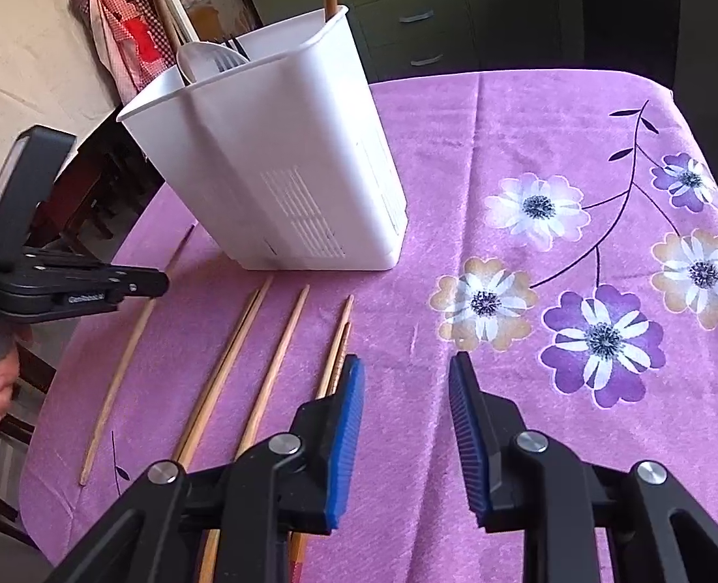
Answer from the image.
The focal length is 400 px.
(1) Let me know the depth of the point at (552, 135).
Solution: 28.8 cm.
(2) Where along the depth axis is the point at (649, 342), counting from the camera?
Solution: 17.5 cm.
(3) Measure how much further back the point at (224, 307) is relative to the point at (417, 347).
Solution: 7.3 cm.
(4) Judge whether the point at (172, 346) lies more than 20 cm away from the camera.
Solution: Yes.
(5) If I'm looking through this camera, how far away is the point at (229, 202)?
Solution: 23.6 cm.
(6) Tell me the distance from the viewpoint to the point at (351, 51).
Solution: 17.3 cm.
(7) dist the point at (224, 307) to the point at (172, 346)?
Solution: 5.5 cm.
